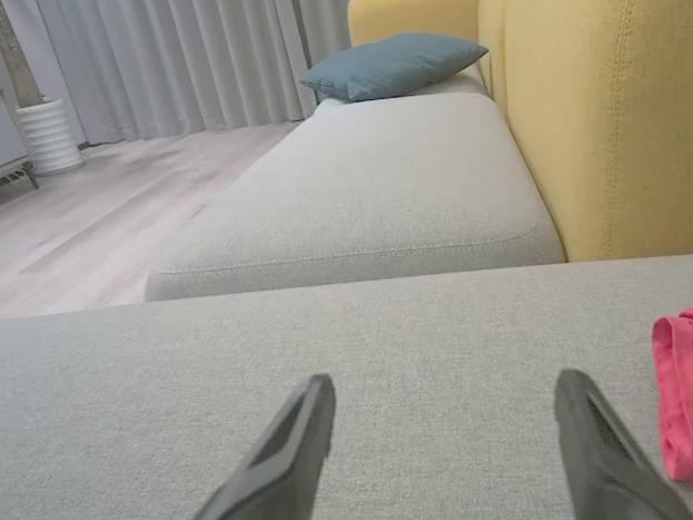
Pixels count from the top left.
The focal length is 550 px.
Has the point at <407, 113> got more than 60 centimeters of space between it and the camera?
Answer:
Yes.
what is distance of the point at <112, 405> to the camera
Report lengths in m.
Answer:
0.385 meters.
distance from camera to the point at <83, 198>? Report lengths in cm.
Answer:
280.1 centimeters.
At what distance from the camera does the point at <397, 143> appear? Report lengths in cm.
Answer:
105.9 centimeters.
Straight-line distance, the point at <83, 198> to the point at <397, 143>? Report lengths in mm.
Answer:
2168 millimeters.
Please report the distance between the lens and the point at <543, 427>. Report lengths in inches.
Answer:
10.9 inches.
